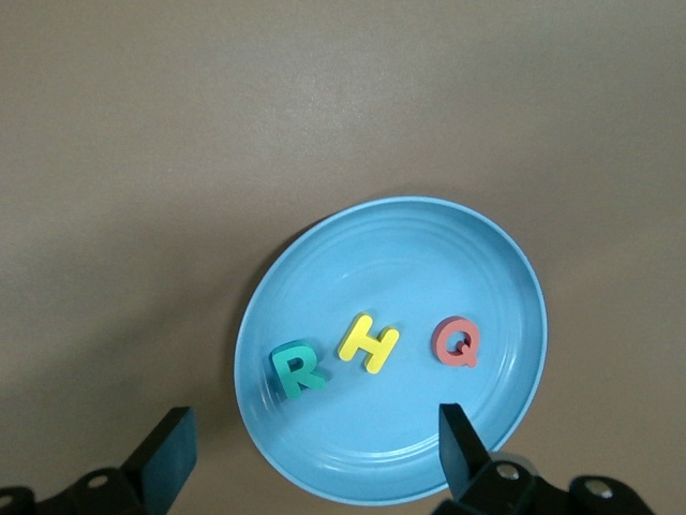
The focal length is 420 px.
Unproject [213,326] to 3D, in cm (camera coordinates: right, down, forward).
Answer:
(-7.8, 4.0, 24.5)

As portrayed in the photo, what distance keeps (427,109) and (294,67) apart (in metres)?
0.08

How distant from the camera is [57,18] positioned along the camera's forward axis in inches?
7.92

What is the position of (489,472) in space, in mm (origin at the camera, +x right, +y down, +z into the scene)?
(37, 54, 105)

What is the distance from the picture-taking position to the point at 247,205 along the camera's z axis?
237mm

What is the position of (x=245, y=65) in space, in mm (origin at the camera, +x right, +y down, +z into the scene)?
(-54, -104, 223)

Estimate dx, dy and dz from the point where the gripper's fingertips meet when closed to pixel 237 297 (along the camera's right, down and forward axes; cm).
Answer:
(-5.3, -3.7, 8.1)

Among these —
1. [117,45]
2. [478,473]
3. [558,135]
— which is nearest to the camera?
[478,473]

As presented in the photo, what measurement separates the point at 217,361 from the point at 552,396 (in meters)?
0.24

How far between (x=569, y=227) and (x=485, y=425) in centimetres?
14.8

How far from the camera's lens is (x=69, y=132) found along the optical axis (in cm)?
21.1

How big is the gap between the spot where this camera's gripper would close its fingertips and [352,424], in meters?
0.12

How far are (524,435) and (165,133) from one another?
1.048 ft

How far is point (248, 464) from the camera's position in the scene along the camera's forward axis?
0.27 metres

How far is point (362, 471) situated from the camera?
0.27 m

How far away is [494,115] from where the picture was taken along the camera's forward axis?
25.9 centimetres

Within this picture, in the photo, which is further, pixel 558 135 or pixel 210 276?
pixel 558 135

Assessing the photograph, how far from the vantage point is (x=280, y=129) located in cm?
23.3

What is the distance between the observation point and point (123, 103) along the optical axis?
8.42 inches

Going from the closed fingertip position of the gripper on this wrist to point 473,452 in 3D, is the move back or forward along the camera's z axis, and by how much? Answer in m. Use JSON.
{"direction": "back", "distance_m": 0.048}

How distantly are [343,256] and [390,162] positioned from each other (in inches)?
2.51

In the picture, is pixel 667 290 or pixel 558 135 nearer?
pixel 558 135

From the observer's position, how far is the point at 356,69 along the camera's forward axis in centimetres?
23.6

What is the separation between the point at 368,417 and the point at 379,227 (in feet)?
0.41

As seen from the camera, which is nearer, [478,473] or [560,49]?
[478,473]

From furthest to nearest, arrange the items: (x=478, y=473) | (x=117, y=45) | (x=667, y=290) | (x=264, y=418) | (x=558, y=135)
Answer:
(x=667, y=290) > (x=558, y=135) > (x=264, y=418) > (x=117, y=45) > (x=478, y=473)

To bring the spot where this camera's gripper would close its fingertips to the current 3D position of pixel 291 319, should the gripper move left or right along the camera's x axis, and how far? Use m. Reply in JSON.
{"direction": "left", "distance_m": 0.022}
